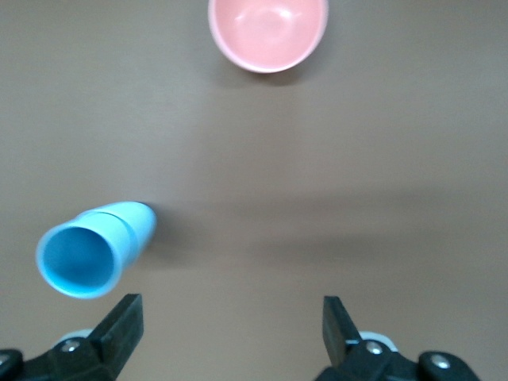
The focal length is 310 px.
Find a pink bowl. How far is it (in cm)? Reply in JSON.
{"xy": [269, 32], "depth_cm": 40.0}
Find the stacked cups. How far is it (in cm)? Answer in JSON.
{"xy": [91, 246], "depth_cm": 37.0}
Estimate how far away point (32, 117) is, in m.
0.428
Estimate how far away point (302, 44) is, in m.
0.381
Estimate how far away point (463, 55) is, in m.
0.418
